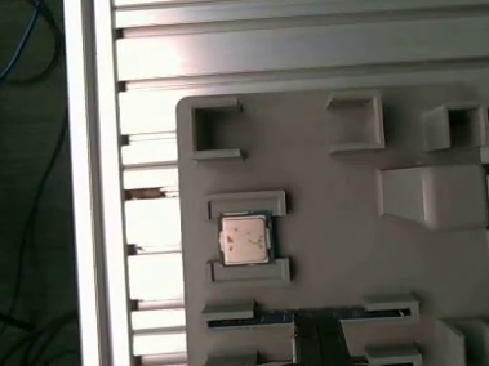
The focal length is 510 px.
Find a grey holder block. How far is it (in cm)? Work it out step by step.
Pixel: (436, 196)
Edge pixels: (431, 167), (434, 230)
Apparent size = √((434 − 431)² + (230 − 167)²) = 63 px
Real size ≈ 2.8 cm
Distance from the camera = focal length × real size / apparent size = 510 × 2.8 / 63 = 22.7 cm
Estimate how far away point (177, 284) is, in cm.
36.8
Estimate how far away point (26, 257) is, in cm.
119.1
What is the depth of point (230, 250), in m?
0.35
